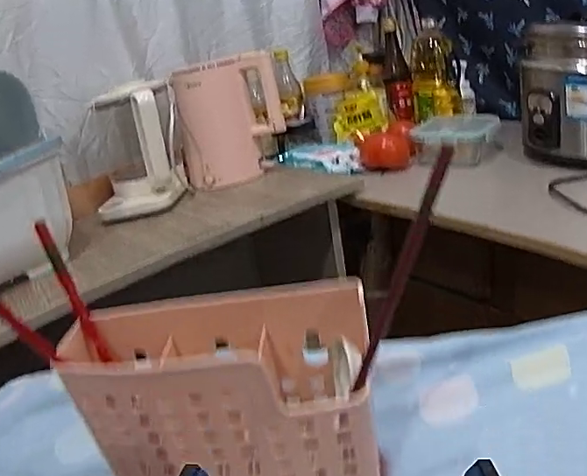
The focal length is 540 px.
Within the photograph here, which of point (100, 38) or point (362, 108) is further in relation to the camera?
point (362, 108)

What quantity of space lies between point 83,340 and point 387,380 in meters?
0.24

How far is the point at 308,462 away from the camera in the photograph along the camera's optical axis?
0.983ft

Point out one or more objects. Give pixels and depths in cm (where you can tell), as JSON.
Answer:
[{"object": "dark chopstick", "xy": [405, 271]}, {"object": "pink utensil holder", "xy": [238, 429], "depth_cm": 28.8}]

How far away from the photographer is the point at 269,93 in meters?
0.95

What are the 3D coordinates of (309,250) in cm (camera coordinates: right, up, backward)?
(3.0, -2.3, -101.3)

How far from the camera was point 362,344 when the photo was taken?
311mm

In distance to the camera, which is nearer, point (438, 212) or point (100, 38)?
point (438, 212)

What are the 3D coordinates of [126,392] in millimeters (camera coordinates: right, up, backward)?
(-95, -83, -286)

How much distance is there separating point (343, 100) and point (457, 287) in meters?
0.46

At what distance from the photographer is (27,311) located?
63.3 cm

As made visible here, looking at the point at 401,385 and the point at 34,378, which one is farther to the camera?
the point at 34,378

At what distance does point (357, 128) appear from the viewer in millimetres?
1097

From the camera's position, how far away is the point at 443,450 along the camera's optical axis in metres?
0.35

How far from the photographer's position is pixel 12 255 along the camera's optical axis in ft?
2.29

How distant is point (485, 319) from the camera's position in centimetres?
89.4

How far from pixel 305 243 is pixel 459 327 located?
325 millimetres

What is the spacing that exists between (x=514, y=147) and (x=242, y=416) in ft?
3.11
